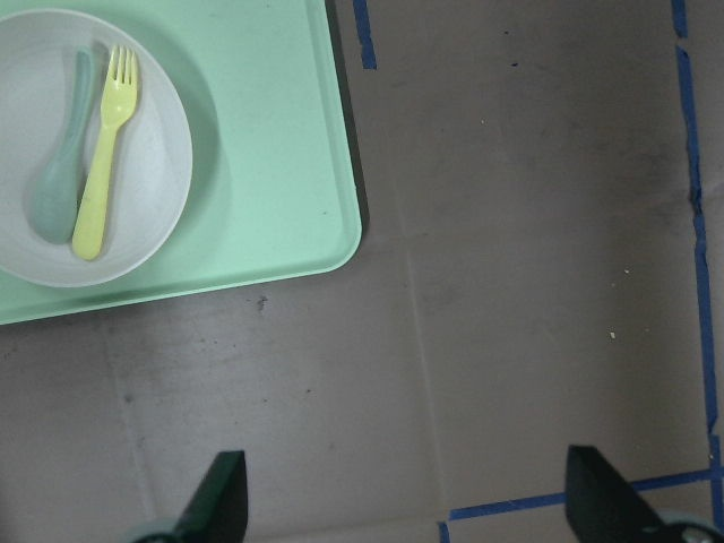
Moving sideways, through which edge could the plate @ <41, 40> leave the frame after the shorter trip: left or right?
left
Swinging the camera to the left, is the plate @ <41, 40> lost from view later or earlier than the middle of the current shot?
later
